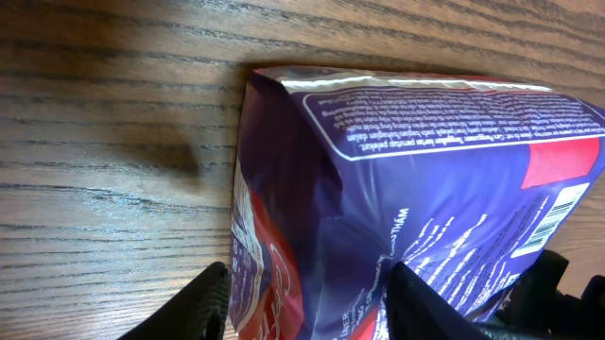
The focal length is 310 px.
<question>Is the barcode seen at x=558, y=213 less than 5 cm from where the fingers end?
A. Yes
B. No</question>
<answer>B</answer>
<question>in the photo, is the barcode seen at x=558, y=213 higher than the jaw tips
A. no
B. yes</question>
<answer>B</answer>
